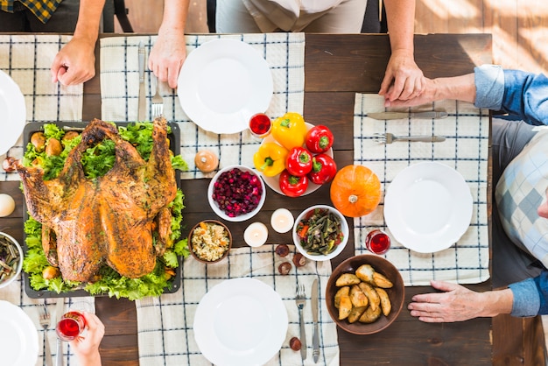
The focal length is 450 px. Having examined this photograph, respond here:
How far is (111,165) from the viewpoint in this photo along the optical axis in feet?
4.48

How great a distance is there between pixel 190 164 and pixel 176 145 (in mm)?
77

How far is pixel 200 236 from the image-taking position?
1.46 metres

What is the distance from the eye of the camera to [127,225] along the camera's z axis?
1273 millimetres

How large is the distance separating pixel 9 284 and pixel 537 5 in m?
2.67

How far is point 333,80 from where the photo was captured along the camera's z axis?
156 centimetres

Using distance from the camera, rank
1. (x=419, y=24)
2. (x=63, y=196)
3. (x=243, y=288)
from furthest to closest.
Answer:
(x=419, y=24) > (x=243, y=288) > (x=63, y=196)

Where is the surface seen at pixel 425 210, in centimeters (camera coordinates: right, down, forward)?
(52, 9, 154)

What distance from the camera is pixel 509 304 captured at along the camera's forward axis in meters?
1.52

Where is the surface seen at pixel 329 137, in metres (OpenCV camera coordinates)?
(0.17, -0.14, 1.40)

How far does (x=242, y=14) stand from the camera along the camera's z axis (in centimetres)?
169

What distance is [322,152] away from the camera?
1.46 meters

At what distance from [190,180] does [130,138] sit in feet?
0.78

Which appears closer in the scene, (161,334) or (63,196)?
(63,196)

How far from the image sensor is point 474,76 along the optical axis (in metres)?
1.52

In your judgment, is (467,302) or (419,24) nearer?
(467,302)

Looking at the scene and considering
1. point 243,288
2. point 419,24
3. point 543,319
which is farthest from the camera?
point 419,24

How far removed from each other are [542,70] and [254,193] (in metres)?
1.78

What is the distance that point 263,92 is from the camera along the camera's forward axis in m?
1.51

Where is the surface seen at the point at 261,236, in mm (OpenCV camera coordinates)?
(-42, 178, 1487)

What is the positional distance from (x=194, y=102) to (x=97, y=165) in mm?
377

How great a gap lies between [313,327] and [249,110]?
77 centimetres
